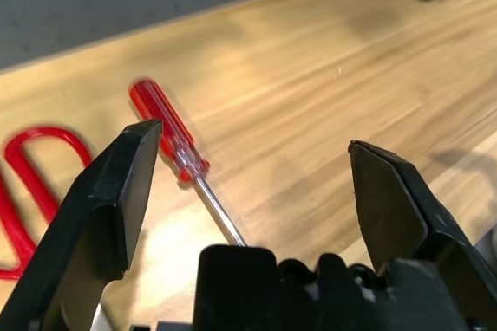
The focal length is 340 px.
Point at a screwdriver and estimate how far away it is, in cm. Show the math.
Pixel: (153, 105)
Opposite edges: (179, 171), (201, 157)
Size in the image = sqrt((201 - 179)^2 + (171 - 157)^2) = 26 px
Actual size ≈ 1.8 cm
Distance from the camera = focal length * actual size / size in the image = 340 * 1.8 / 26 = 23.5 cm
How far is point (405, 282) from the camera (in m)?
0.061
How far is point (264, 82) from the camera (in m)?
0.291
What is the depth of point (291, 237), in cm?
22.8
